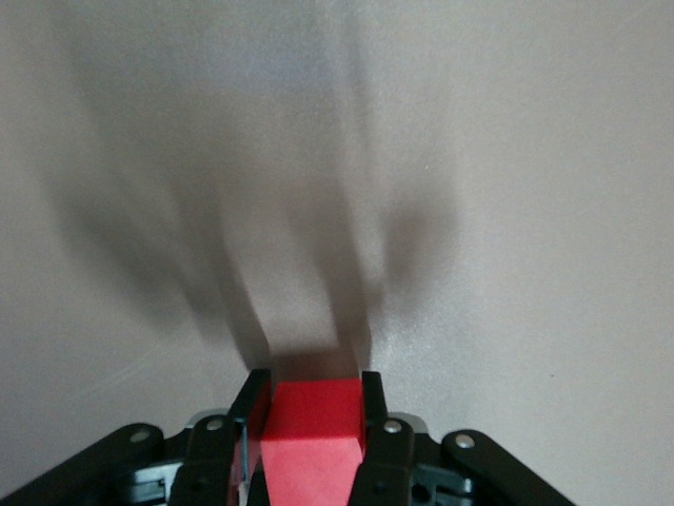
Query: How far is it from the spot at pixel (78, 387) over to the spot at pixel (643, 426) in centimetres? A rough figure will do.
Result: 25
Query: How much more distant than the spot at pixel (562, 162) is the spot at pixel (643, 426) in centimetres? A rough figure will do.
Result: 4
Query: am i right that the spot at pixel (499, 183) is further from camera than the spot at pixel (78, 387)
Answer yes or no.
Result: No
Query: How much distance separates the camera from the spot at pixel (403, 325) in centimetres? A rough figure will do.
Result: 16
